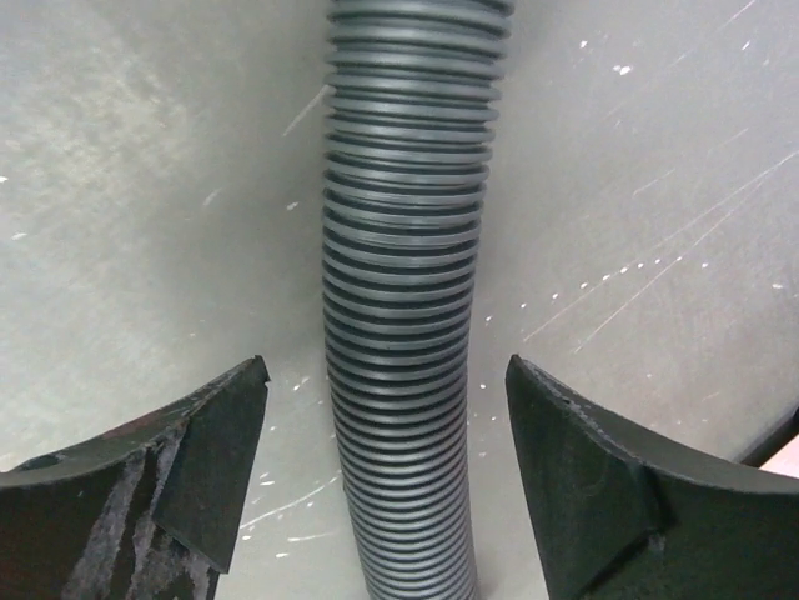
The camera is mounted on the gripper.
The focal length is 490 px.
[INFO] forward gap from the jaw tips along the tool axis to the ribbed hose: 39 millimetres.
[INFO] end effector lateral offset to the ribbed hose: 8 millimetres right.
